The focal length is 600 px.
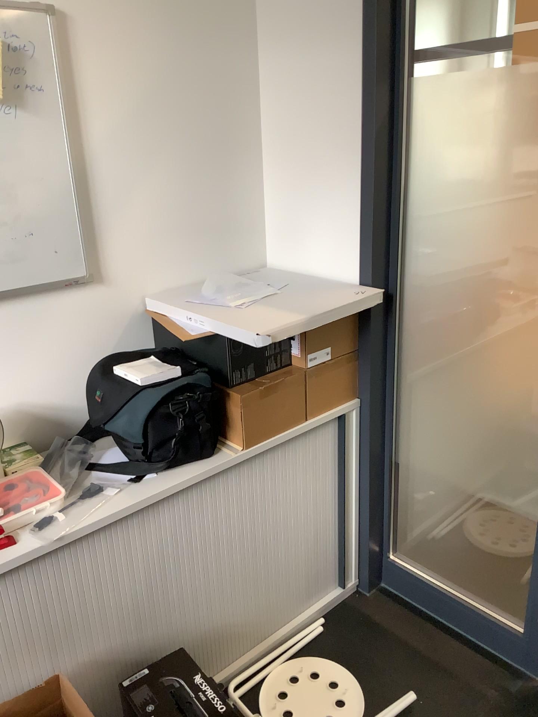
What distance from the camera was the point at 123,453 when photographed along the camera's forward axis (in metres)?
1.61

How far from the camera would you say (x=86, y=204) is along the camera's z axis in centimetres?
166

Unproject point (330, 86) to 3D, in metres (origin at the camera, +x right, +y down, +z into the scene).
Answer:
(0.19, -0.78, 1.75)

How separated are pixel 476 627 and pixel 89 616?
126 centimetres

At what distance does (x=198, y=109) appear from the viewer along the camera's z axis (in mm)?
1847

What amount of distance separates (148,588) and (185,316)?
74cm

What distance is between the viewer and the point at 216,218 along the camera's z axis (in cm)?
199

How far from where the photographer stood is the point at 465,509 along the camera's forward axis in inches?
103

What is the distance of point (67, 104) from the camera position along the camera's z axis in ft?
5.11

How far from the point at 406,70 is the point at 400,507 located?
1780 mm

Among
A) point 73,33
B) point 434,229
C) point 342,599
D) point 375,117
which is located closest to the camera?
point 73,33

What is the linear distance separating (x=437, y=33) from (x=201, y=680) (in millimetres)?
2630

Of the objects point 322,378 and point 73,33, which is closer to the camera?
point 73,33

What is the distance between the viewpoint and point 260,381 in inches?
66.1

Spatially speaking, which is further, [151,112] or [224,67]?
[224,67]

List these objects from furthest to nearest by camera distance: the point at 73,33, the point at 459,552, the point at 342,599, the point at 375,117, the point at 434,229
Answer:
the point at 459,552, the point at 342,599, the point at 434,229, the point at 375,117, the point at 73,33

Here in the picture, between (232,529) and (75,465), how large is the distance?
0.50 metres

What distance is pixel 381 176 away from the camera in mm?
1748

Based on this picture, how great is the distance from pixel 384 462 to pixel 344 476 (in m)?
0.15

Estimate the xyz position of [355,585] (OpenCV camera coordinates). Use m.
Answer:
(0.32, 0.86, 2.19)

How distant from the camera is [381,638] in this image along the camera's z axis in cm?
199

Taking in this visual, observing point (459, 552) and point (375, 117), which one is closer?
point (375, 117)

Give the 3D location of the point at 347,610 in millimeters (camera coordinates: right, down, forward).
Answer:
(283, 925, 2119)
